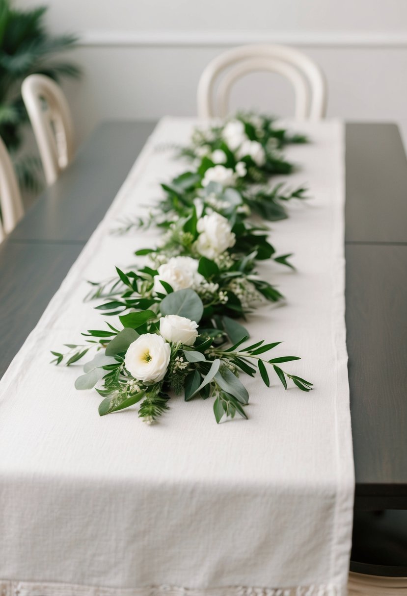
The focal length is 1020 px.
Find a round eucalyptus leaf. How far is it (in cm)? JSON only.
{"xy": [183, 304], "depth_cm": 163.0}
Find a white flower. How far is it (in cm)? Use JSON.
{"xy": [177, 274], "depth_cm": 168.7}
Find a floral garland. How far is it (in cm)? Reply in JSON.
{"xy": [195, 281], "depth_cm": 171.2}
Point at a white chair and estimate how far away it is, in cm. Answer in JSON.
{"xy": [263, 62], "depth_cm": 316.6}
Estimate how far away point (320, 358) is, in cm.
163.9
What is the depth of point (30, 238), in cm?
211.4
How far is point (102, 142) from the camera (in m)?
2.827
